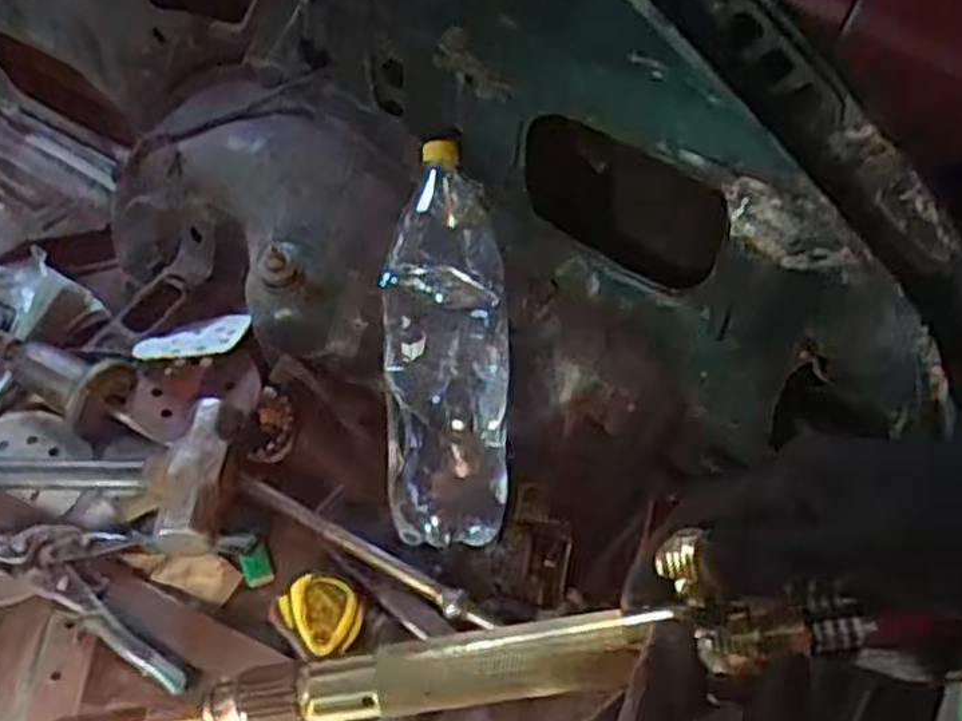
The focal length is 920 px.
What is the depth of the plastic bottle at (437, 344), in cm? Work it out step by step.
Endpoints: (440, 139), (453, 546)
Physical span ≈ 34.9 cm
Apparent span = √((453 − 440)² + (546 − 139)²) = 407 px
Distance from the camera = focal length × physical span / apparent span = 920 × 34.9 / 407 = 78.9 cm
